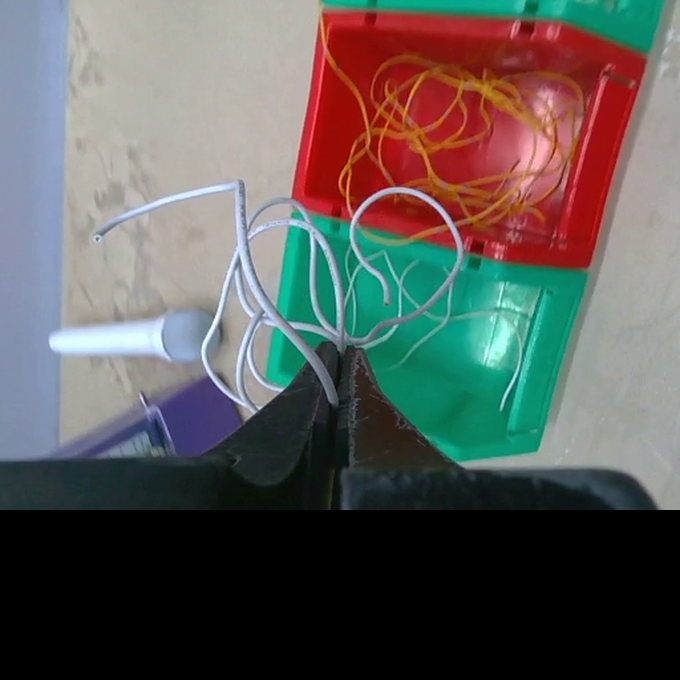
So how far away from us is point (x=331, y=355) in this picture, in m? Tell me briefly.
The depth is 0.130m.
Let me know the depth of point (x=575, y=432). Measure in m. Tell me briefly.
Roughly 0.333m.
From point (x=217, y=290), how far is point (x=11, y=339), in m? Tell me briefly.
Around 0.286m, point to point.
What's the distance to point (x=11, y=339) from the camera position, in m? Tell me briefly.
I'd say 0.591m.
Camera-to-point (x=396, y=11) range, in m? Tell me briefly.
Around 0.285m.
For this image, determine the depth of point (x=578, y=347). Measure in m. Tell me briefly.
Close to 0.327m.
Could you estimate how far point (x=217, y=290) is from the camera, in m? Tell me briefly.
Approximately 0.477m.
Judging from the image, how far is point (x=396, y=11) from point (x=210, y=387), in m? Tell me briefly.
Straight line: 0.344m.
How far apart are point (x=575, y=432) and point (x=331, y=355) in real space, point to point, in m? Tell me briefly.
About 0.275m, straight-line.
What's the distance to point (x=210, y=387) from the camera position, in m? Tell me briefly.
Point (x=210, y=387) sits about 0.467m away.
